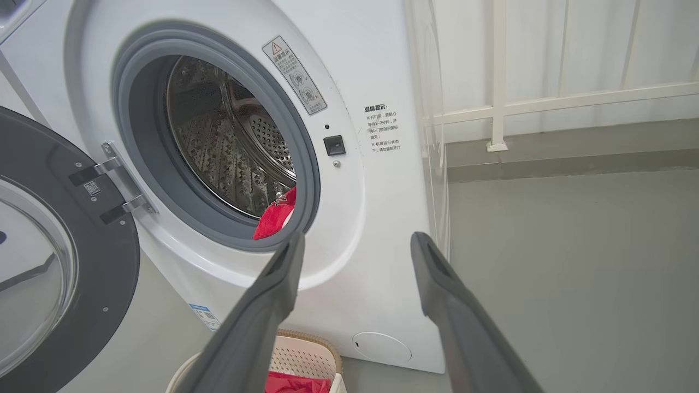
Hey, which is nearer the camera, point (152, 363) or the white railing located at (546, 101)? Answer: Point (152, 363).
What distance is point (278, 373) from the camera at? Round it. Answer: Roughly 44 cm.
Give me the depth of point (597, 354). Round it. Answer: Roughly 42 cm.
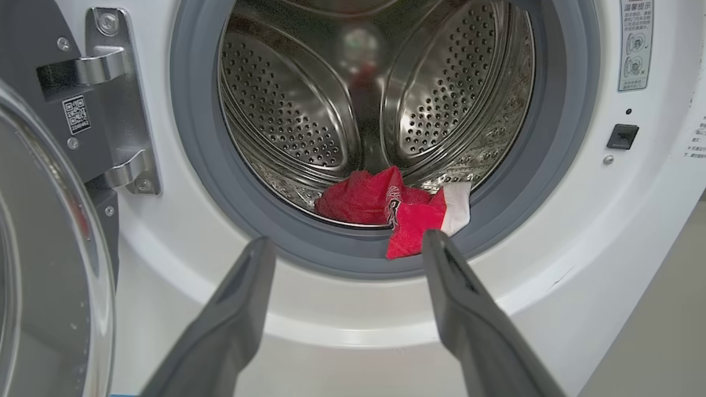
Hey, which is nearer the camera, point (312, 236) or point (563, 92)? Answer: Point (563, 92).
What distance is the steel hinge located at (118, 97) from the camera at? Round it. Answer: Roughly 26 cm.
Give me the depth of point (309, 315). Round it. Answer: Roughly 39 cm.
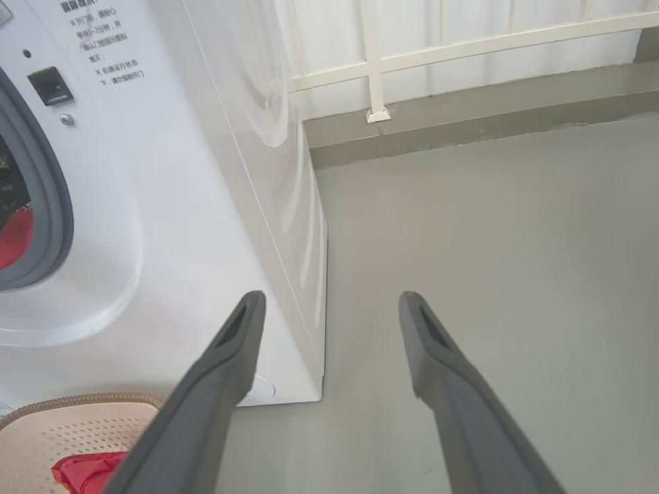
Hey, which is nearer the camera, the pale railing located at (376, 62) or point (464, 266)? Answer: Point (464, 266).
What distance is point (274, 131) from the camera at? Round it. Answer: Roughly 39 cm.
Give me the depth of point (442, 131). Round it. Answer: Roughly 88 cm.
